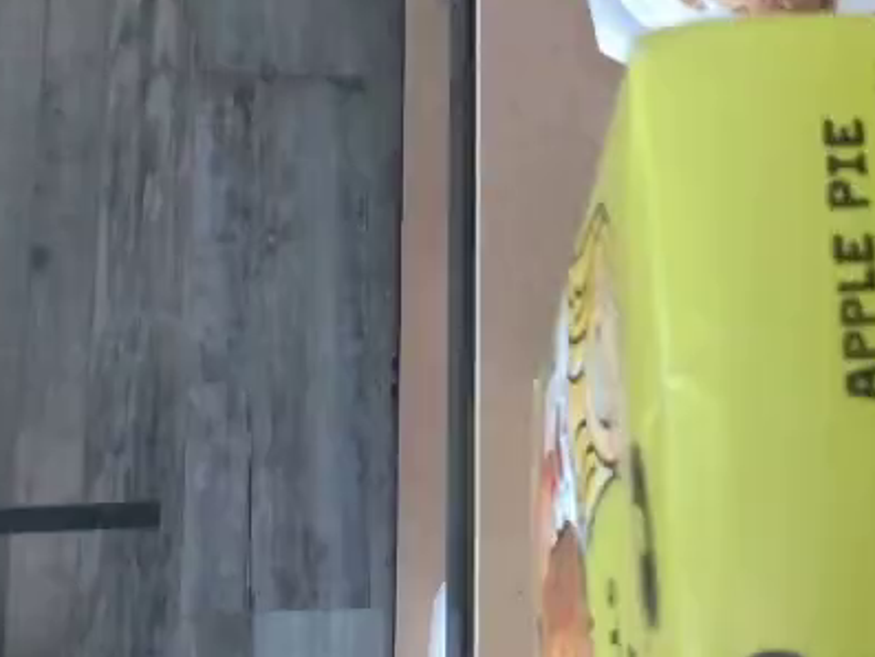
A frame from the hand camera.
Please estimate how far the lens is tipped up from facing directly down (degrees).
17 degrees
